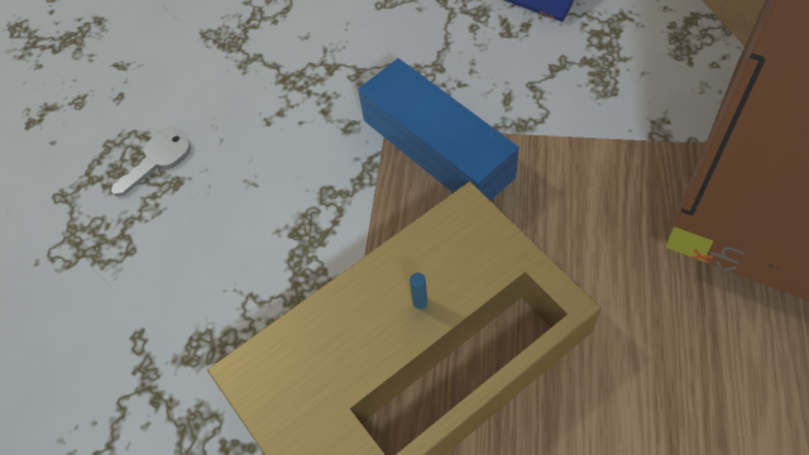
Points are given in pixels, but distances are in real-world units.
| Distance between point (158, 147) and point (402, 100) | 12 centimeters |
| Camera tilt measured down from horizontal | 60° |
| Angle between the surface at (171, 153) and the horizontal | 1° |
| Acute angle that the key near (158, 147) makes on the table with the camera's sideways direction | 48° |
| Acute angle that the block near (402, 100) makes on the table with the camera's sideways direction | 46° |
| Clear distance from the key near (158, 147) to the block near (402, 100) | 9 centimeters |
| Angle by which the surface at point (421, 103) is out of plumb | 90° |
